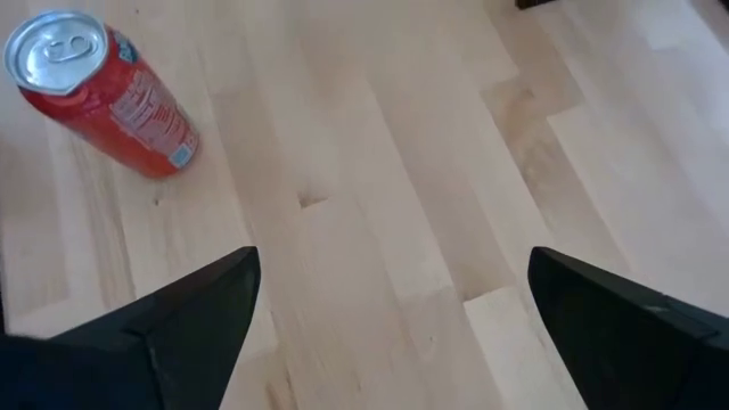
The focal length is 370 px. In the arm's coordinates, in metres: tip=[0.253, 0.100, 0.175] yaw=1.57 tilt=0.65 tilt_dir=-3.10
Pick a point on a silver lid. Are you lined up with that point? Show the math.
Silver lid: at (57, 46)
Where the gripper would land if lowered straight down: (387, 299)
Offset right in the picture ≈ -0.184 m
Offset up in the picture ≈ 0.131 m
Picture right, in the arm's axes = (cos(yaw), sin(yaw)) = (cos(1.57), sin(1.57)) = (0.001, 1.000)
Picture up, in the arm's axes = (-sin(yaw), cos(yaw)) = (-1.000, 0.001)
Move = offset right × picture right + offset up × picture up = -0.184 × (0.001, 1.000) + 0.131 × (-1.000, 0.001) = (-0.131, -0.184) m
New position = tip + move = (0.253, 0.100) + (-0.131, -0.184) = (0.122, -0.084) m
Length of the move = √((-0.131)² + (-0.184)²) = 0.226 m
Lined up (within 0.02 m)? 0.226 ≥ 0.02, so no
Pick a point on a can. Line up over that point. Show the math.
Can: at (87, 81)
Where the gripper would land if lowered straight down: (387, 299)
Offset right in the picture ≈ -0.166 m
Offset up in the picture ≈ 0.111 m
Picture right, in the arm's axes = (cos(yaw), sin(yaw)) = (cos(1.57), sin(1.57)) = (0.001, 1.000)
Picture up, in the arm's axes = (-sin(yaw), cos(yaw)) = (-1.000, 0.001)
Move = offset right × picture right + offset up × picture up = -0.166 × (0.001, 1.000) + 0.111 × (-1.000, 0.001) = (-0.111, -0.166) m
New position = tip + move = (0.253, 0.100) + (-0.111, -0.166) = (0.142, -0.066) m
Length of the move = √((-0.111)² + (-0.166)²) = 0.200 m
Lined up to begin with (within 0.02 m)? 0.200 ≥ 0.02, so no
